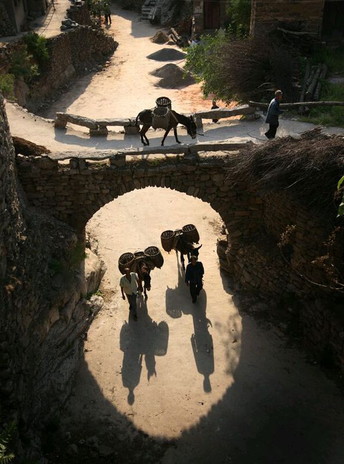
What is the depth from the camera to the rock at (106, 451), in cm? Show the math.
Opposite edges: (99, 451), (113, 451)
Actual size parallel to the image plane ≈ 27.4 cm
Size in the image = 113 - 99 = 14 px
Focal length ≈ 450 px
Distance = focal length × actual size / size in the image = 450 × 27.4 / 14 = 880.7 cm
